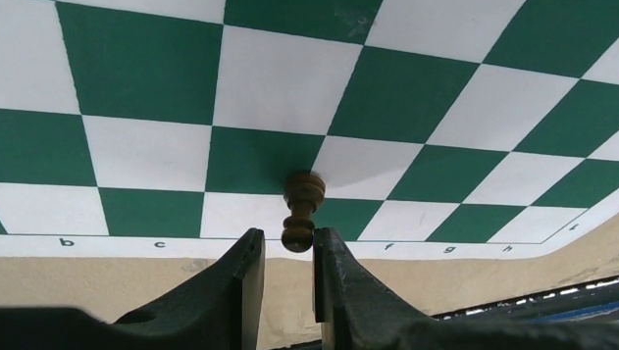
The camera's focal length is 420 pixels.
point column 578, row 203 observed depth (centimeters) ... 20.0
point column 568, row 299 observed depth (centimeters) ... 33.2
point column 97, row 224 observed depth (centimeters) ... 17.1
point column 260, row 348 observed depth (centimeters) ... 36.1
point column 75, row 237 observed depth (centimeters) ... 17.8
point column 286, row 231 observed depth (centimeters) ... 14.7
